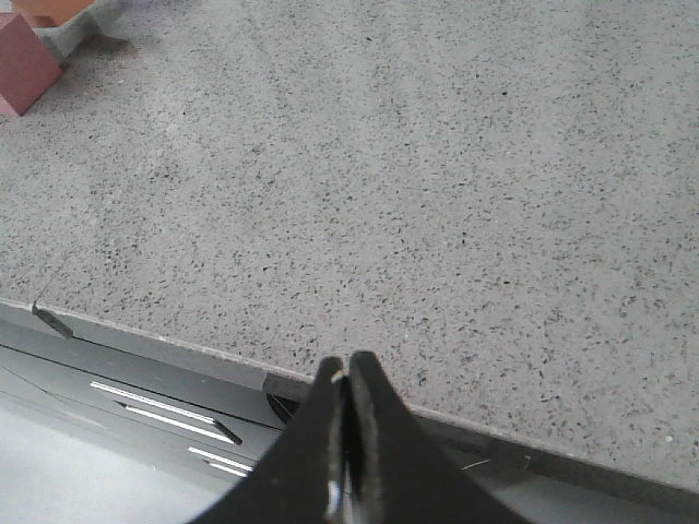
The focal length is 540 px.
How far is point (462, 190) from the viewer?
31.0cm

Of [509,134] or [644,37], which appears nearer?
[509,134]

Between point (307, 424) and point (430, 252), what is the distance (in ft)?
0.696

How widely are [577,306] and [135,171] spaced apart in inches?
11.80

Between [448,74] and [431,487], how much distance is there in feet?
1.141

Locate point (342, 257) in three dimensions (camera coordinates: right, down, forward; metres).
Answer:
(-0.002, 0.004, 0.299)

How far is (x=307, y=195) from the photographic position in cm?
33.4

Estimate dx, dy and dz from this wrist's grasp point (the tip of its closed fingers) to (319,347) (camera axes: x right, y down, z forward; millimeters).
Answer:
(-16, 17, 152)

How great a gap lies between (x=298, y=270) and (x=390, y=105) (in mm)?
142

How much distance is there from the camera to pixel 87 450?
1145 mm

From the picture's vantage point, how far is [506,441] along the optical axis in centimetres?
22.6

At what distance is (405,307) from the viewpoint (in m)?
0.272

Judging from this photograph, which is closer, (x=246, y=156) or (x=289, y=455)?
(x=289, y=455)

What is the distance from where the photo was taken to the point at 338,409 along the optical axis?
8.9 centimetres

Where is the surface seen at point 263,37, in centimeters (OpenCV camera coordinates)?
(-6.9, -17.8, 45.5)

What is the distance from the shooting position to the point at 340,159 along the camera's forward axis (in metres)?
0.347

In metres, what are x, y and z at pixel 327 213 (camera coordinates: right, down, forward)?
(-0.011, -0.022, 0.322)

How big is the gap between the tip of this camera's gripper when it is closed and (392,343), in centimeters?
14.7

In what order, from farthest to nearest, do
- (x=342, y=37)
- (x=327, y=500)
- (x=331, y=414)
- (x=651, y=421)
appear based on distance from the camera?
1. (x=342, y=37)
2. (x=651, y=421)
3. (x=331, y=414)
4. (x=327, y=500)

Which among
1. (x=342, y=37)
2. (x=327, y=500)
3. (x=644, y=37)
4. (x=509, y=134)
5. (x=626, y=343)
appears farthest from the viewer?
(x=342, y=37)

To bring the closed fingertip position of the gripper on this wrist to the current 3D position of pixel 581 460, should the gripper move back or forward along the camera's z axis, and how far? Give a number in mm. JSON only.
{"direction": "forward", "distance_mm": 97}

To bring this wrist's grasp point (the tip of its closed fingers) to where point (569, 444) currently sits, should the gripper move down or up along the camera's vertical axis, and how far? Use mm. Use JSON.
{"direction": "down", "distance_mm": 47}

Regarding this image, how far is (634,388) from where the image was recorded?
0.226 meters

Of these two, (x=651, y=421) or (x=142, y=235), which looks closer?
(x=651, y=421)

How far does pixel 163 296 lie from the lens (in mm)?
310

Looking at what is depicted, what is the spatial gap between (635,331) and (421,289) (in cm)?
9.8

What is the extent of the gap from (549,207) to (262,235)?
163mm
